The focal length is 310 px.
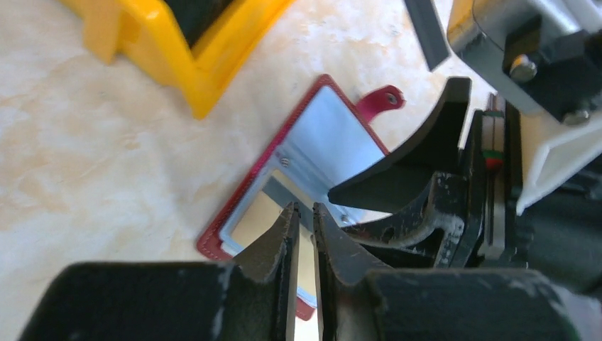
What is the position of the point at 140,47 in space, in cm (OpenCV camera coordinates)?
(-7.8, -5.8, 14.3)

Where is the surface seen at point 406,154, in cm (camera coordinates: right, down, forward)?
(5.6, -0.9, 17.1)

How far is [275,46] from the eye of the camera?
0.719 ft

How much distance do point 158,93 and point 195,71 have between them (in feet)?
0.173

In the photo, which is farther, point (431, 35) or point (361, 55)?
point (431, 35)

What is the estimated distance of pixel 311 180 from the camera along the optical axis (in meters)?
0.229

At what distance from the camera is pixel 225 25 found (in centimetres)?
15.1

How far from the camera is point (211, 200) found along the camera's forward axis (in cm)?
18.9

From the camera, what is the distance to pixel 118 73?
162 millimetres

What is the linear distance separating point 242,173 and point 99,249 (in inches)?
3.44

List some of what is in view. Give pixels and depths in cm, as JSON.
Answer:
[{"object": "pale beige credit card", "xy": [257, 214], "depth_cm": 20.5}]

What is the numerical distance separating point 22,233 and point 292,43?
0.193m

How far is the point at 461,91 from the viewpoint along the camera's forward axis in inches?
5.54

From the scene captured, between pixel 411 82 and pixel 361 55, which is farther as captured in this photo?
pixel 411 82

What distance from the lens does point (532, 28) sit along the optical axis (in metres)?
0.073

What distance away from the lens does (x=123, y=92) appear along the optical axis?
163mm

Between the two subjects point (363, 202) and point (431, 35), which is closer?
point (363, 202)
